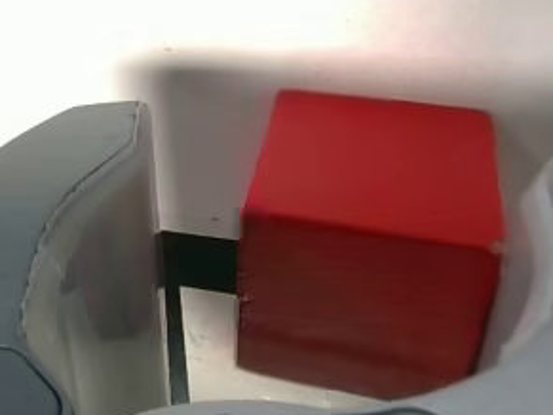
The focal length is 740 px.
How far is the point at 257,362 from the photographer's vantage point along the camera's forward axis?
137mm

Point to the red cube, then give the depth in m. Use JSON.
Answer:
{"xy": [373, 237], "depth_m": 0.115}

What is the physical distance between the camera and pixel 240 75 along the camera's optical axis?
5.87 inches

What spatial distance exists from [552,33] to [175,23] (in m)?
0.07

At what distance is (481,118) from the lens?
143 millimetres

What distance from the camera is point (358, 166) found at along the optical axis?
127 millimetres

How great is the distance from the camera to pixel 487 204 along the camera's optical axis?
0.12 meters

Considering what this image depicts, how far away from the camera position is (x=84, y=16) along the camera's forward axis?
0.15 metres

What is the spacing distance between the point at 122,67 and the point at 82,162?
5.9 cm

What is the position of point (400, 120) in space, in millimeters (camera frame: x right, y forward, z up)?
(22, 139, 16)

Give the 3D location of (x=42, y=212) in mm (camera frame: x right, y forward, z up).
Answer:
(-29, 89, -1)

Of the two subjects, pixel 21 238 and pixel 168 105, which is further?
pixel 168 105

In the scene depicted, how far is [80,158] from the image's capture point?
0.10 m

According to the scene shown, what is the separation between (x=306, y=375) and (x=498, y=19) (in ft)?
0.23

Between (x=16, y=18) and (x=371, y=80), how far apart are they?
0.07 metres

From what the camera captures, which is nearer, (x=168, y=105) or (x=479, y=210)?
(x=479, y=210)

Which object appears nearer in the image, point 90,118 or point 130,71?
point 90,118

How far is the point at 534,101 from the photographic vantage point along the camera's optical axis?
0.471 feet
